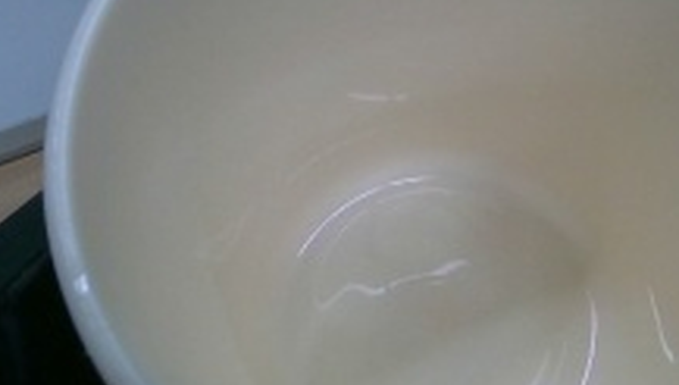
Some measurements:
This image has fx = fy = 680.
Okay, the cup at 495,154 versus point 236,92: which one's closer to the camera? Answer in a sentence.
Point 236,92 is the nearer one.
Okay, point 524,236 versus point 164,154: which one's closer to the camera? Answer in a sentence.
Point 164,154 is the nearer one.
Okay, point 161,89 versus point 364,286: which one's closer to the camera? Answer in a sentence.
Point 161,89 is the nearer one.
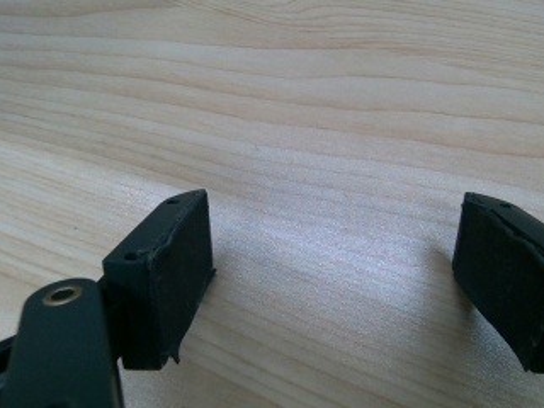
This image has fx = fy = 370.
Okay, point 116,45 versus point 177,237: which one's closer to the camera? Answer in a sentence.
Point 177,237 is the nearer one.
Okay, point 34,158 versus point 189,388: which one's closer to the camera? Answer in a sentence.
Point 189,388 is the nearer one.
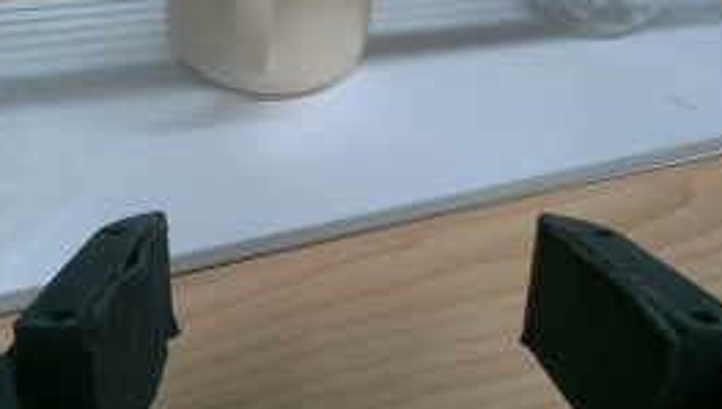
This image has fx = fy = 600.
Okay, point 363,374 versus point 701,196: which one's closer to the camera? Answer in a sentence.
Point 363,374 is the nearer one.
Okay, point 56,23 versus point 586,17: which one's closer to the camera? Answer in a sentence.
Point 56,23 is the nearer one.
